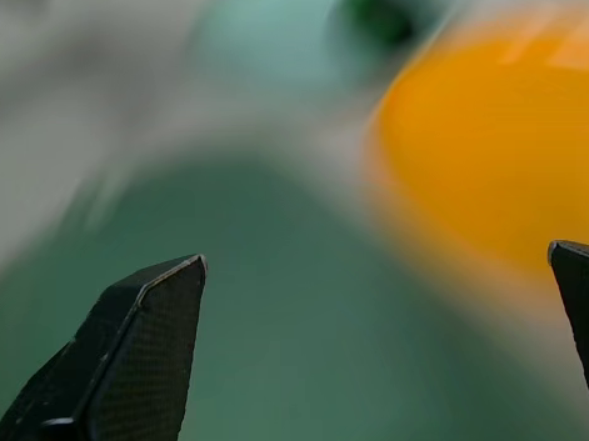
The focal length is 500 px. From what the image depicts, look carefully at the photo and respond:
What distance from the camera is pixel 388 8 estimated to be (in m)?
0.32

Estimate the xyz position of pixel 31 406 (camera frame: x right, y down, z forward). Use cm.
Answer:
(-3.1, 2.2, 5.9)

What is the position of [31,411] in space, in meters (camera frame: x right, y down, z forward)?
(-0.030, 0.022, 0.058)

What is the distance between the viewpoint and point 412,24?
316mm

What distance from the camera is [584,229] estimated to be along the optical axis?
0.21 m

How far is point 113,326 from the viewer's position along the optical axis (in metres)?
0.07

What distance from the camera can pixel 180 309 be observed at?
87 mm

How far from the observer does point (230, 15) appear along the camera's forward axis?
40.1 cm

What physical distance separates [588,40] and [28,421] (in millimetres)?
333

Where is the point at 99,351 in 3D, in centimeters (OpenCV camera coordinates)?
(-2.5, 1.7, 6.4)

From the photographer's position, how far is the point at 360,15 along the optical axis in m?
0.33

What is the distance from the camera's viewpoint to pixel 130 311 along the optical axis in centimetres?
7.1

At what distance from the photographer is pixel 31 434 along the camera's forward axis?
56 mm
